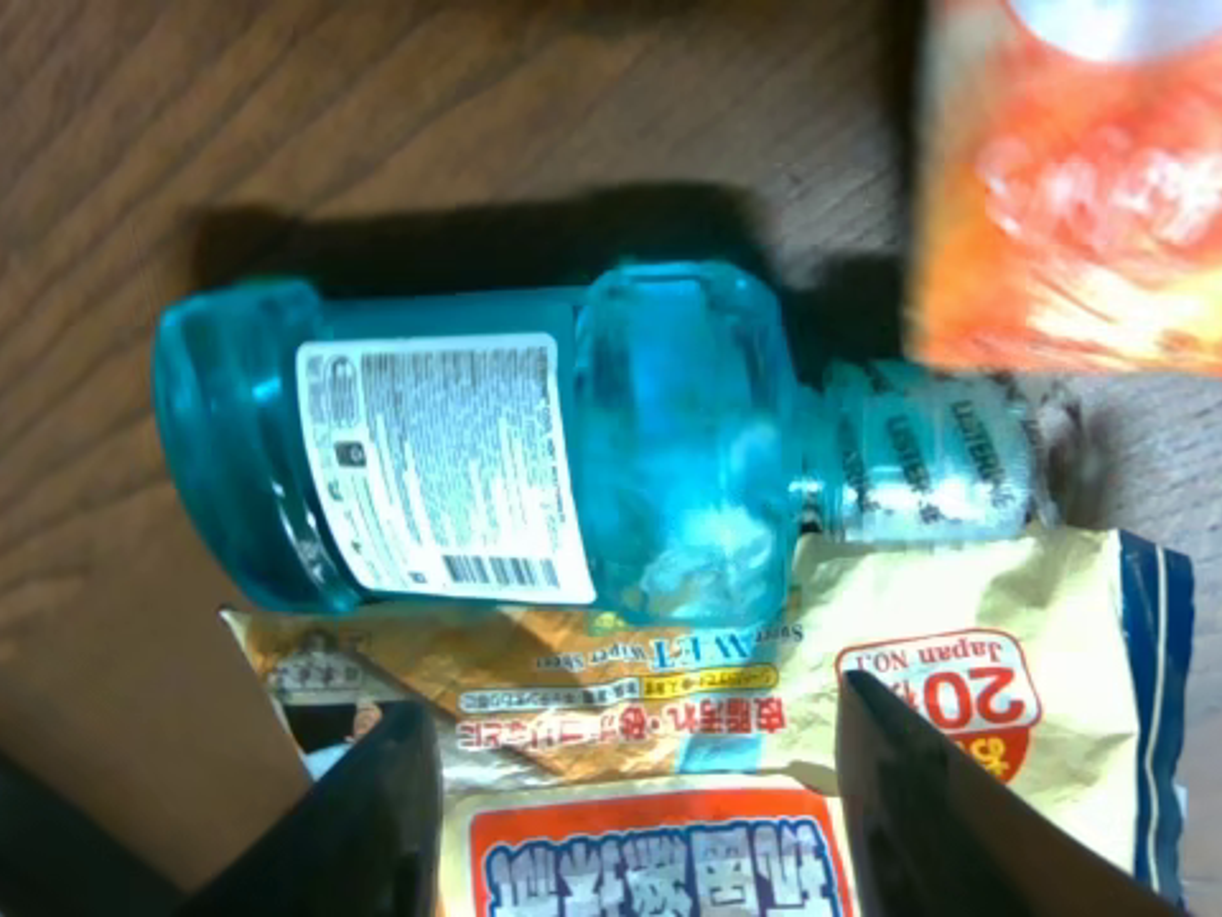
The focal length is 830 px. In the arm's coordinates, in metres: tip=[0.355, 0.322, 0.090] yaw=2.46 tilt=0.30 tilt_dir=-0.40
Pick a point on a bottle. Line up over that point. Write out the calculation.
Bottle: pixel (464, 436)
Where the gripper would land: (697, 524)
Gap right in the picture ≈ -0.041 m
Gap up in the picture ≈ 0.011 m
Picture right, in the arm's axes = (cos(yaw), sin(yaw)) = (cos(2.46), sin(2.46)) = (-0.777, 0.630)
Picture up, in the arm's axes = (-sin(yaw), cos(yaw)) = (-0.630, -0.777)
Move = gap right × picture right + gap up × picture up = -0.041 × (-0.777, 0.630) + 0.011 × (-0.630, -0.777) = (0.025, -0.034) m
New position = tip + move = (0.355, 0.322) + (0.025, -0.034) = (0.380, 0.288) m
Distance to move = √(0.025² + (-0.034)²) = 0.042 m
Lined up already (within 0.02 m)? 0.042 ≥ 0.02, so no
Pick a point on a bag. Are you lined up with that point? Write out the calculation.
Bag: pixel (976, 676)
Where the gripper would land: (697, 524)
Gap right in the picture ≈ 0.050 m
Gap up in the picture ≈ -0.027 m
Picture right, in the arm's axes = (cos(yaw), sin(yaw)) = (cos(2.46), sin(2.46)) = (-0.777, 0.630)
Picture up, in the arm's axes = (-sin(yaw), cos(yaw)) = (-0.630, -0.777)
Move = gap right × picture right + gap up × picture up = 0.050 × (-0.777, 0.630) + (-0.027) × (-0.630, -0.777) = (-0.022, 0.052) m
New position = tip + move = (0.355, 0.322) + (-0.022, 0.052) = (0.333, 0.374) m
Distance to move = √((-0.022)² + 0.052²) = 0.056 m
Lined up (within 0.02 m)? 0.056 ≥ 0.02, so no
